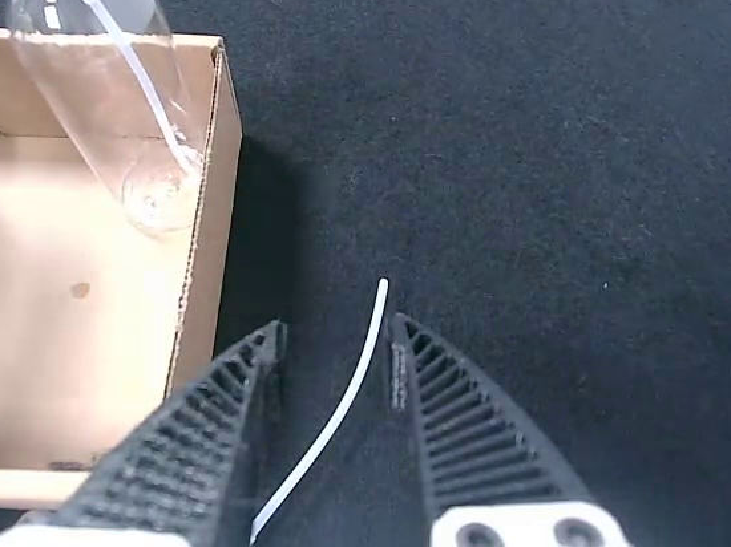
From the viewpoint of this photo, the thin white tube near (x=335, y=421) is 0.199 meters away.
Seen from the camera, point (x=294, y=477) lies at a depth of 0.190 meters.
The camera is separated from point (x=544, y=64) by 0.264 meters.
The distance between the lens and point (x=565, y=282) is 0.219 meters.
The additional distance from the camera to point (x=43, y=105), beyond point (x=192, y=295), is 0.061 meters.
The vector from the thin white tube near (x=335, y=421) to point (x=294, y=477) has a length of 0.021 meters.
